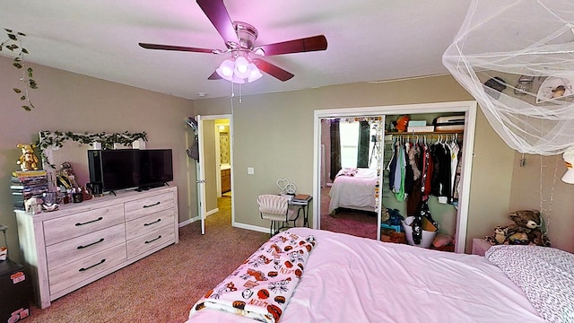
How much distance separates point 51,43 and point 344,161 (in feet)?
13.5

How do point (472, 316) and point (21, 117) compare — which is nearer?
point (472, 316)

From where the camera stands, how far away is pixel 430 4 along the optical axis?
1295mm

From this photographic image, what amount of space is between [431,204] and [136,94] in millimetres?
4665

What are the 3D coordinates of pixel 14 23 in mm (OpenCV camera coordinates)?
(-1857, -939, 1518)

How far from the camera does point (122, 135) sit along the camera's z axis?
9.77 ft

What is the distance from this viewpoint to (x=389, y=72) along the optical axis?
2531 millimetres

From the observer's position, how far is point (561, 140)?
1.22 metres

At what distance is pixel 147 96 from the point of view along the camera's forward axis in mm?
3293

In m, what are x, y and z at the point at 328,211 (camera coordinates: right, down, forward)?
(0.80, 0.96, 4.27)

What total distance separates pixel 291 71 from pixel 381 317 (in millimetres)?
2302

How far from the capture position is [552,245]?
180 centimetres

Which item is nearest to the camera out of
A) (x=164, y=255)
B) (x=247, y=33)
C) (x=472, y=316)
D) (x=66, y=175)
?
(x=472, y=316)

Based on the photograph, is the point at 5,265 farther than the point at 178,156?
No

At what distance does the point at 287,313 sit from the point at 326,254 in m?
0.68

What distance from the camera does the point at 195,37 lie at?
1717mm

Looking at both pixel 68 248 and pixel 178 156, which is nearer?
pixel 68 248

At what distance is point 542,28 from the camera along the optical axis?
3.39ft

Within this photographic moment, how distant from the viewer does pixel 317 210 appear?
339 cm

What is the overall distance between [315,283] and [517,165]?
2.59 meters

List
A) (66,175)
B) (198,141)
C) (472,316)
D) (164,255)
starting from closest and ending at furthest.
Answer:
(472,316)
(66,175)
(164,255)
(198,141)

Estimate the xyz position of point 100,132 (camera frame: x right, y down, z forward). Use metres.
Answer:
(-2.33, -0.37, 2.79)

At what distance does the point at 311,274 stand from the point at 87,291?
2.35m
